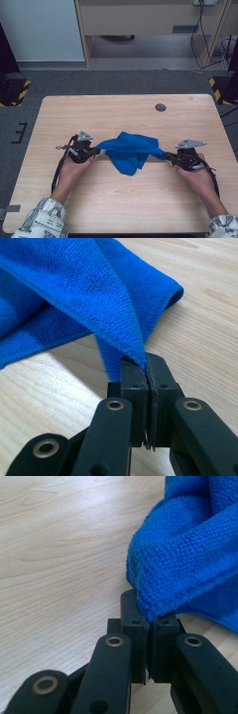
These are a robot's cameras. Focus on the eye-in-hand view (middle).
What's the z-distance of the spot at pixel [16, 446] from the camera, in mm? The spot at pixel [16, 446] sits about 121 mm away.
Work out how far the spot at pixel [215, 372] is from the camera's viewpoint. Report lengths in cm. About 13.4 cm.
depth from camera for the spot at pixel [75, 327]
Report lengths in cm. It's about 16.3 cm away.
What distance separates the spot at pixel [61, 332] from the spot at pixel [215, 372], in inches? It's about 4.3 in.
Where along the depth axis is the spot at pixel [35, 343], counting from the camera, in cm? It's roughly 15.9 cm from the lens.
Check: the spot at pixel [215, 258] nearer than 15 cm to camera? no
